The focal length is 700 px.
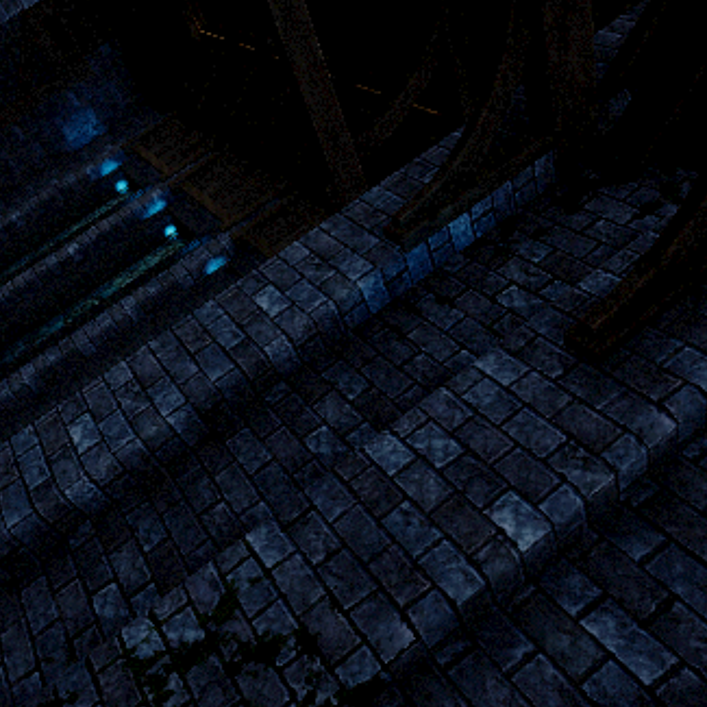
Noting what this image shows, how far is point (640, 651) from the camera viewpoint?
2.79 meters

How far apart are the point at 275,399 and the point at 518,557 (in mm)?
1994

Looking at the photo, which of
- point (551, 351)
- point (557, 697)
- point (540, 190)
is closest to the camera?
point (557, 697)

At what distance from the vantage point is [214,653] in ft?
9.84

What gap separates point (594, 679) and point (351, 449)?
1731 millimetres

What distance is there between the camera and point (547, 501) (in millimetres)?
3054

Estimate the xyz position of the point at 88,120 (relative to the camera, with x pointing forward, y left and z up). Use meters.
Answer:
(16.88, 6.45, 5.54)

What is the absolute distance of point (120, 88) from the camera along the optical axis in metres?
17.0

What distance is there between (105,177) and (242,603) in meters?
14.7

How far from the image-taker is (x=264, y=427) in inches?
169

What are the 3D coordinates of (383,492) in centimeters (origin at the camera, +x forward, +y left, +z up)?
(334, -14, -68)

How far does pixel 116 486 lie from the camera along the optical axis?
4199mm

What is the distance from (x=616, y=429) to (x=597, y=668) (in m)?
1.04

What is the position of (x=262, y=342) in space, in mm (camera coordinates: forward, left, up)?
(4411, 594, 53)

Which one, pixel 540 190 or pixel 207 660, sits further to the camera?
pixel 540 190

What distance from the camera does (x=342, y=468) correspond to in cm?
351

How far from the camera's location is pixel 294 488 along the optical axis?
389cm

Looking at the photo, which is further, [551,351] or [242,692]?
[551,351]

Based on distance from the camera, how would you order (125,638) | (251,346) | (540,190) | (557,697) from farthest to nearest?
(540,190) > (251,346) > (125,638) > (557,697)

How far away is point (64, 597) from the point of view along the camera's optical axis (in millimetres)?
3835

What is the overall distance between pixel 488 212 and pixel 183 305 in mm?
7433

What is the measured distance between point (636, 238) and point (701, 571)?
2.23 meters

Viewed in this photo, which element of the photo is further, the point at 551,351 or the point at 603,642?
the point at 551,351
